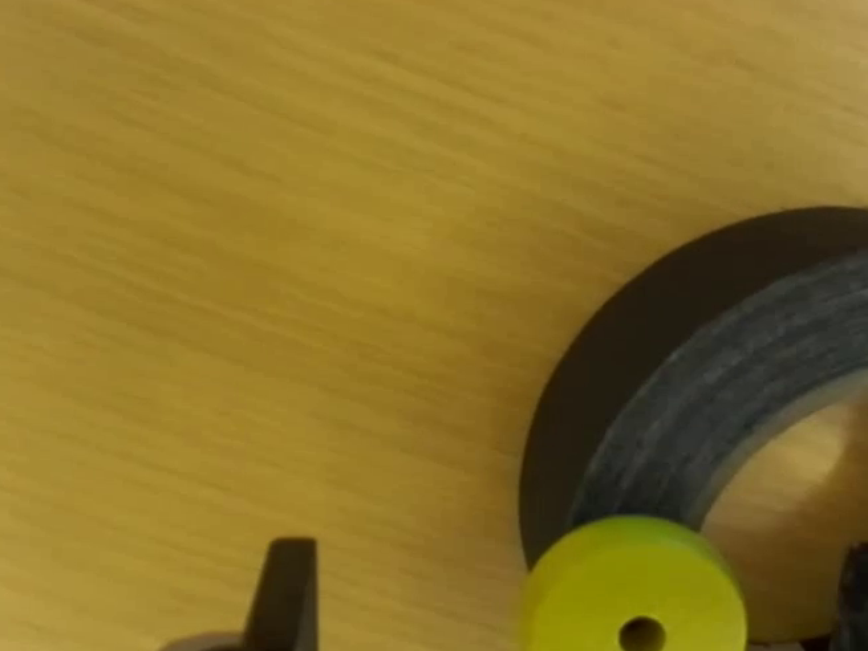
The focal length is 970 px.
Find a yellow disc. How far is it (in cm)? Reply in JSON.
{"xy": [632, 595], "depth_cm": 15.4}
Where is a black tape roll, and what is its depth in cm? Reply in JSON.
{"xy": [820, 304], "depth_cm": 14.9}
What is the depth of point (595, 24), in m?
0.18
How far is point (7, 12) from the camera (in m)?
0.18
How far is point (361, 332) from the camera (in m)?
0.20
